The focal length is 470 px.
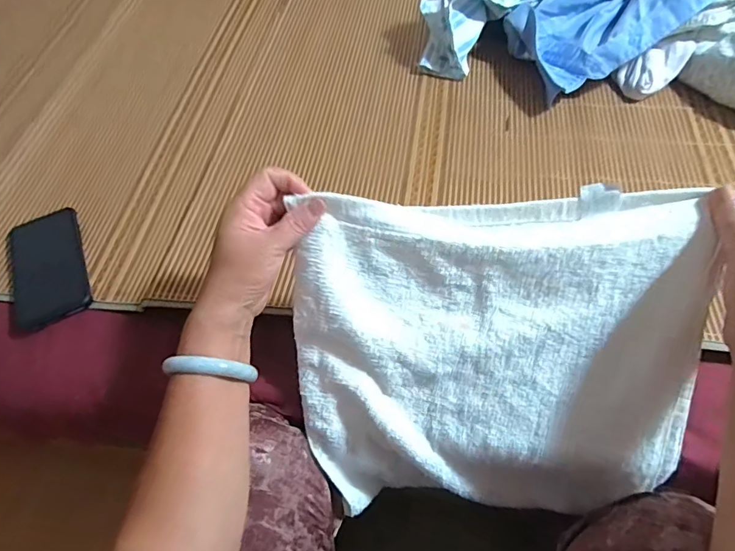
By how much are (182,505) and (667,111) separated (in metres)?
0.731

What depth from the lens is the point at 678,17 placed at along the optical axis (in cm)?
59.4

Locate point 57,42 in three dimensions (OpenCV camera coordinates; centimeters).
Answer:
(-55.2, -41.5, 84.8)

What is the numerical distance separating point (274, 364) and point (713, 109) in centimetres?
66.3

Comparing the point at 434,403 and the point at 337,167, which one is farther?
the point at 337,167

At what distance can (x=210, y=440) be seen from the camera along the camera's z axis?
35.9 centimetres

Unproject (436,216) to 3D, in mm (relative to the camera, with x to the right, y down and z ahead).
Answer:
(57, -48, 383)

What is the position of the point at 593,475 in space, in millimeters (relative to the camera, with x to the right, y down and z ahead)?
(216, 191, 443)

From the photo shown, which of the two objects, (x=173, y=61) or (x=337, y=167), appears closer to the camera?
(x=337, y=167)

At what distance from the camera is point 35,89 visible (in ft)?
2.539

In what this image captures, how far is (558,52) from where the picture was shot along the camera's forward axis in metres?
0.658

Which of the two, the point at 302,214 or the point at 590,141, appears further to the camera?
the point at 590,141

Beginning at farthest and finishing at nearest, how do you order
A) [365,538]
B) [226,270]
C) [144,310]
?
1. [365,538]
2. [144,310]
3. [226,270]

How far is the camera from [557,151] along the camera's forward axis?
2.014 ft

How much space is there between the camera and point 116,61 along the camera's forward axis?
79.5cm

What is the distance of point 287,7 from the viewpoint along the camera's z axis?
847mm

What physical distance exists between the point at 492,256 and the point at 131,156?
52.6 centimetres

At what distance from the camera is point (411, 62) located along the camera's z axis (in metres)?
0.730

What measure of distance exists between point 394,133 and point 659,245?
1.256 ft

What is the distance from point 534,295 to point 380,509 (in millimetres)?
500

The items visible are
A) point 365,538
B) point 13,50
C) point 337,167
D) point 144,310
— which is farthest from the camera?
point 13,50

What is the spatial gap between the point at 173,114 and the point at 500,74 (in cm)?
48.3

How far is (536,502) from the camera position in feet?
1.660
